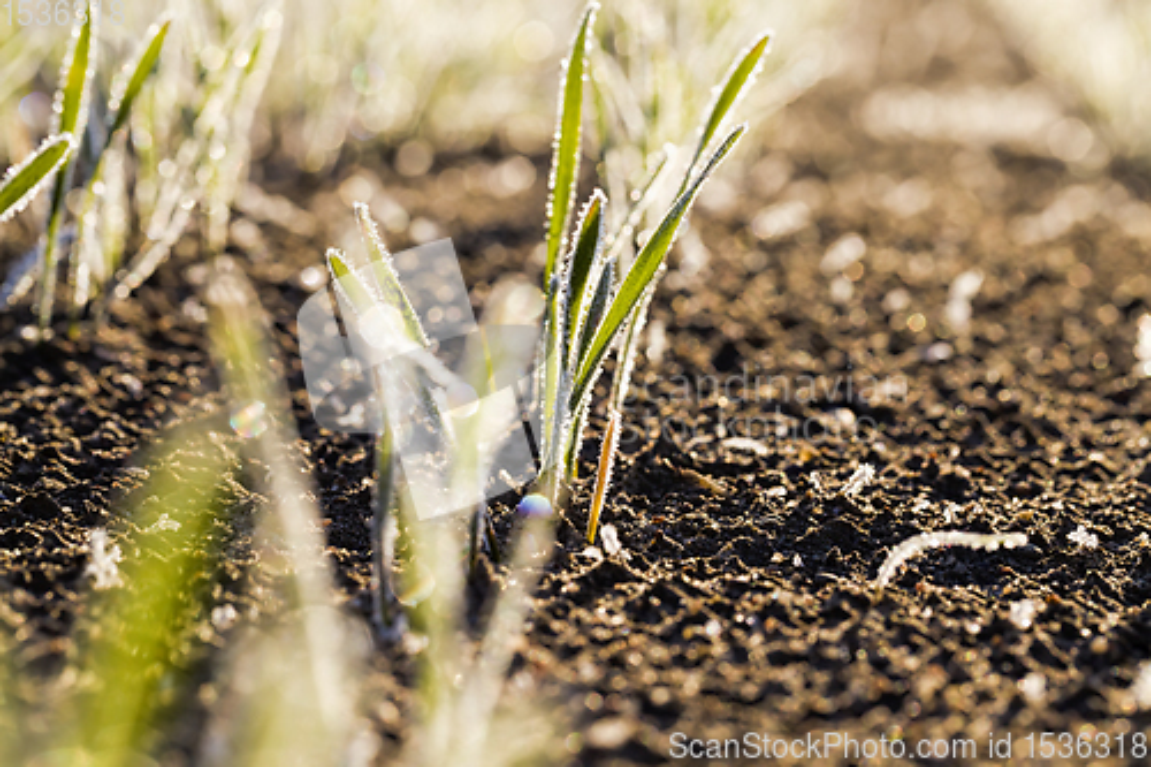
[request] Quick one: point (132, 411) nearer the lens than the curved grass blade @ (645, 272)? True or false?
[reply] false
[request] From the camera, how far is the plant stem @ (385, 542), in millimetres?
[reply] 174 millimetres
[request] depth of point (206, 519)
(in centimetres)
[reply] 21.0 centimetres
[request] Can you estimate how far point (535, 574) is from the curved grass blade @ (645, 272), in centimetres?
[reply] 5.9 centimetres
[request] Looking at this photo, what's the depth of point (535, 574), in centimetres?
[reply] 19.9 centimetres
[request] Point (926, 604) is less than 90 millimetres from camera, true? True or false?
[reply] false
